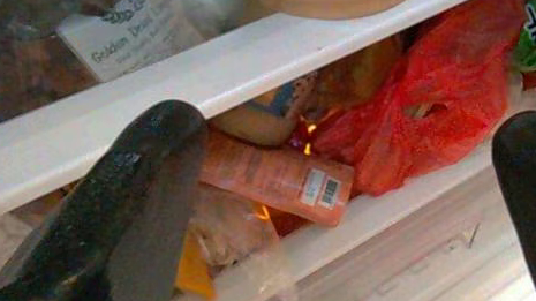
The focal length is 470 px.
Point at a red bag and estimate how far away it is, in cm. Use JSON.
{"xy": [440, 100], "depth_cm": 35.6}
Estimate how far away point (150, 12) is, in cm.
27.1
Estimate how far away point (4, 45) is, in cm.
23.5
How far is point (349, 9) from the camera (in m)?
0.20
